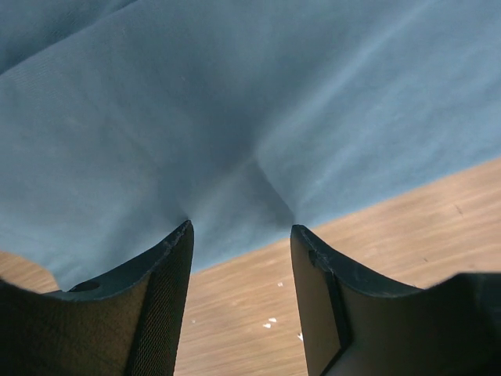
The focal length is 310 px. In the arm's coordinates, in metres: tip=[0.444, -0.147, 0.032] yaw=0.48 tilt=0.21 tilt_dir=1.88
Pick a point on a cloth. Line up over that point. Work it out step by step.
Cloth: pixel (249, 119)
Going straight down, the gripper lands at: (243, 216)
Error right in the picture ≈ 0.003 m
Error up in the picture ≈ 0.054 m
Picture right, in the arm's axes = (cos(yaw), sin(yaw)) = (cos(0.48), sin(0.48)) = (0.887, 0.462)
Picture up, in the arm's axes = (-sin(yaw), cos(yaw)) = (-0.462, 0.887)
Move = error right * picture right + error up * picture up = 0.003 * (0.887, 0.462) + 0.054 * (-0.462, 0.887) = (-0.022, 0.049) m
New position = tip + move = (0.444, -0.147) + (-0.022, 0.049) = (0.422, -0.098) m
Distance to move = sqrt((-0.022)^2 + 0.049^2) = 0.054 m
Lined up before moving (within 0.02 m)? 0.054 >= 0.02, so no
